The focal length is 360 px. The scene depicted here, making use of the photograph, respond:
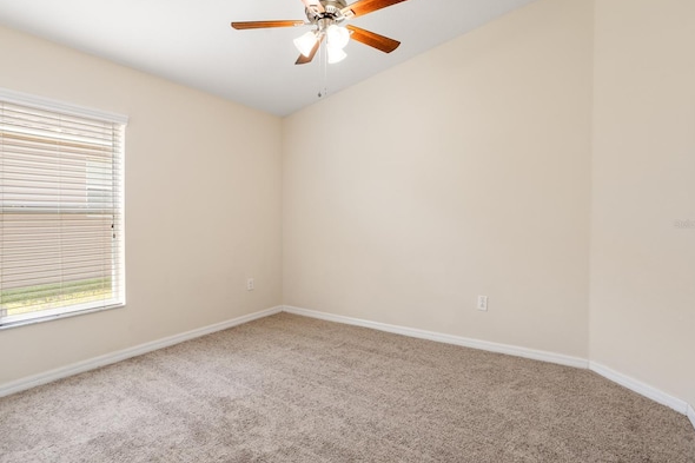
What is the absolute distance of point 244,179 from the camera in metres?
3.92

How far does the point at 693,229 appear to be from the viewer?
205 cm

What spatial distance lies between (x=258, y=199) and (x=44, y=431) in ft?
8.76

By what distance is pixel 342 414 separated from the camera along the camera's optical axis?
2141 mm

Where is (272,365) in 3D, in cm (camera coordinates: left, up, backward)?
(58, -104, -284)

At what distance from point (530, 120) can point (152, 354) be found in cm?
362

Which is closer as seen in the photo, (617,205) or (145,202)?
(617,205)

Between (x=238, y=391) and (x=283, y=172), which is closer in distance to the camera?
(x=238, y=391)

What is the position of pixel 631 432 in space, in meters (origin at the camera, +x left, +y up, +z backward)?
(-1.49, -1.05, -1.97)

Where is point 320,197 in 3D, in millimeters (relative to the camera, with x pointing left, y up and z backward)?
(302, 389, -4100)

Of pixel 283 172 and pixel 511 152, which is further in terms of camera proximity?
pixel 283 172

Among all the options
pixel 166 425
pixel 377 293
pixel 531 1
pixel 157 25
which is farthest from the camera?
pixel 377 293

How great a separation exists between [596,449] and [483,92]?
2.57m

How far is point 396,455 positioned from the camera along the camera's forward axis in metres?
1.77

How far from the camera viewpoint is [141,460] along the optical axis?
67.6 inches

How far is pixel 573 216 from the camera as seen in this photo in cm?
276

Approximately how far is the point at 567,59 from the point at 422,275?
2.07 metres

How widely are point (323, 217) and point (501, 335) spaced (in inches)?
83.2

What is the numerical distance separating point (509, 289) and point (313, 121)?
2.66 metres

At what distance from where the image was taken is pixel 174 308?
129 inches

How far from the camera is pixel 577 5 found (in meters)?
2.69

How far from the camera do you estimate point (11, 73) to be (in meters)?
2.27

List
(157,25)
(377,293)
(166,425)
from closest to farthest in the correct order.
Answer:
(166,425) → (157,25) → (377,293)
